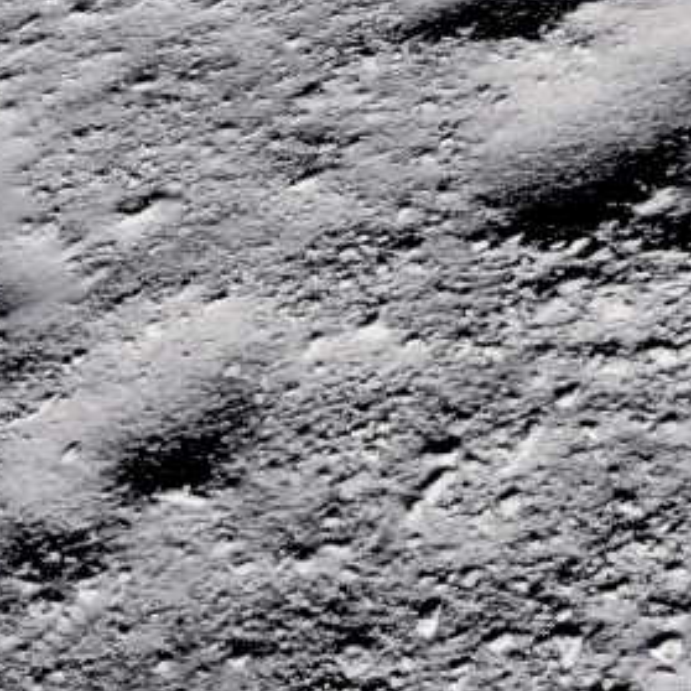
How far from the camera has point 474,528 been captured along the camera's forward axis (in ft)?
5.59

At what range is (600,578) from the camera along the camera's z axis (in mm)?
1560

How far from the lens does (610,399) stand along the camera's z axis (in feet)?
6.09

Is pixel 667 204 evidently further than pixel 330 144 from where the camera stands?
No

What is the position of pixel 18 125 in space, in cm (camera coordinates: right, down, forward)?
(-135, -88, 339)

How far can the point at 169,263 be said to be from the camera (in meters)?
2.56

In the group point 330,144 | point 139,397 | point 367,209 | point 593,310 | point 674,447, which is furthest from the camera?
point 330,144

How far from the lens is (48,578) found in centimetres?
186

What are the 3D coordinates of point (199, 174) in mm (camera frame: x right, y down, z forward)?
(-512, -571, 2852)

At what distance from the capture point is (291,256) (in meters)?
2.45

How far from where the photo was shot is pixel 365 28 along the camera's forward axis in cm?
323

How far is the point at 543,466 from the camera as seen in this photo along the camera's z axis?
1.77 meters

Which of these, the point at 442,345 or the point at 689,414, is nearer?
the point at 689,414

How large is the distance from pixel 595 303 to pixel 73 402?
4.75 ft

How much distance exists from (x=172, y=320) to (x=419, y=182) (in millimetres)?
874

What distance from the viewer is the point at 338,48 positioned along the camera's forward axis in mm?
3186

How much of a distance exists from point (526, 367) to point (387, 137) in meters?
1.10

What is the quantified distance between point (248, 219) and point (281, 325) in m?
0.51

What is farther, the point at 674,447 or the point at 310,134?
the point at 310,134

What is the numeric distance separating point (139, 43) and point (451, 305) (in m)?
2.21

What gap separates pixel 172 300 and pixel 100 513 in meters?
0.74

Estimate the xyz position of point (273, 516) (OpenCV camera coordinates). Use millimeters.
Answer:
(-173, 415, 1847)

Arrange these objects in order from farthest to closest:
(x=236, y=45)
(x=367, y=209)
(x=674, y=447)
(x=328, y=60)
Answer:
(x=236, y=45) > (x=328, y=60) > (x=367, y=209) > (x=674, y=447)
